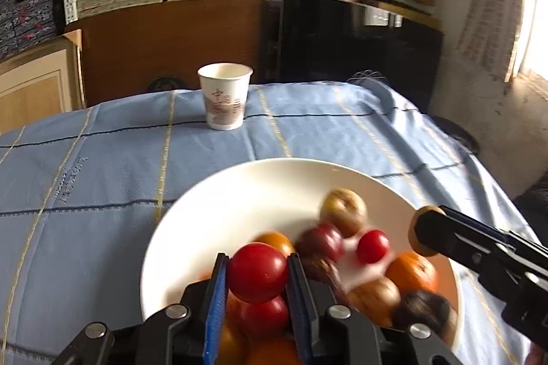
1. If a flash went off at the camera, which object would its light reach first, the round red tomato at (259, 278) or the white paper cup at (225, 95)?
The round red tomato.
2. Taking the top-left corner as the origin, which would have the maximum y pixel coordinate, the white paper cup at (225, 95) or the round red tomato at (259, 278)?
The round red tomato.
